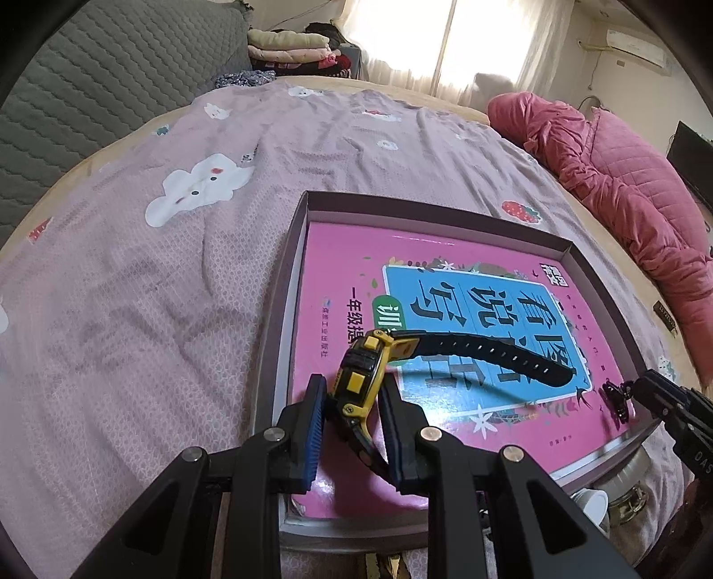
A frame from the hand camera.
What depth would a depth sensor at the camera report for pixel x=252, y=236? 199 millimeters.
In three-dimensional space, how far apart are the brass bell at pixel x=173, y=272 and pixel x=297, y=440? No brass bell in this image.
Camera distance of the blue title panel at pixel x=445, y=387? 143 millimeters.
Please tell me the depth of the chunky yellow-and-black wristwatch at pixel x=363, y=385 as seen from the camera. 98 millimeters.
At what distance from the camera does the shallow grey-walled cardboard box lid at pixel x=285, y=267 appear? 153 millimeters.
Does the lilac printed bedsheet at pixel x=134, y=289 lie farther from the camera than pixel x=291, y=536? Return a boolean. True
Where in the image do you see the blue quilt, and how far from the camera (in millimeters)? Not in frame.
